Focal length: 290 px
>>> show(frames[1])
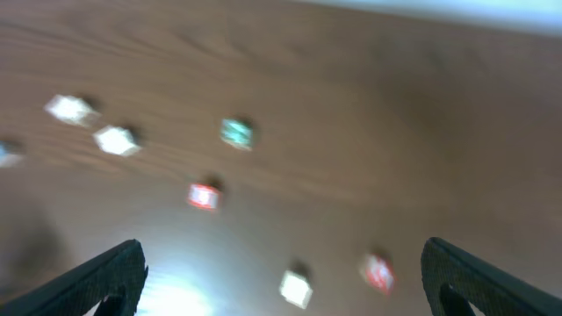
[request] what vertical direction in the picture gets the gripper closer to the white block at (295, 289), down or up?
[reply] Down.
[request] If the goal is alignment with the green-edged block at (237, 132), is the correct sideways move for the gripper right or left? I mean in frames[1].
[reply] Left.
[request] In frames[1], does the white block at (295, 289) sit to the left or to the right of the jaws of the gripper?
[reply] Right.
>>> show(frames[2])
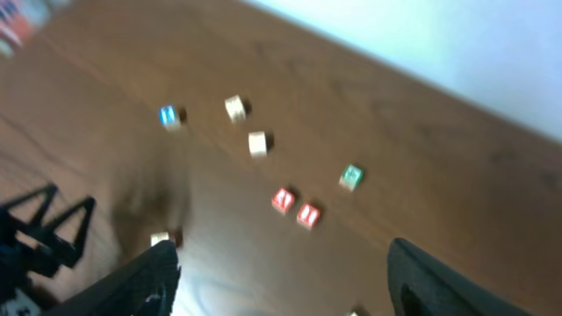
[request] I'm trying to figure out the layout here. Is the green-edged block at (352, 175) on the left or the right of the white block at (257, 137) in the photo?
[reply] Right.
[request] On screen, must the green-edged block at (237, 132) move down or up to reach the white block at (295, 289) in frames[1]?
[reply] Down.
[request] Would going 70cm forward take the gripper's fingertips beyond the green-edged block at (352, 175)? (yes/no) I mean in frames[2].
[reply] Yes.
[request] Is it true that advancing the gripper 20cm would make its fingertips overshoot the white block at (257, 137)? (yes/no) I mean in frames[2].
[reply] No.
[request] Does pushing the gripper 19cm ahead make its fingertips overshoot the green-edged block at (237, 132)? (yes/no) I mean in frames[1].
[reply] No.
